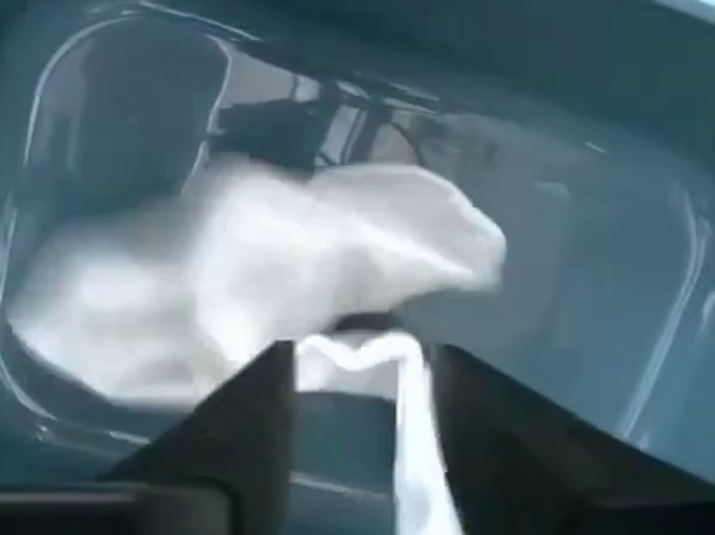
Input: Question for the scene: gripper goes 5 in ahead in its facing direction — is the crumpled white sock still beyond it?
Output: no
Input: Is the crumpled white sock found on the right side of the jaws from the camera's view?
Output: no
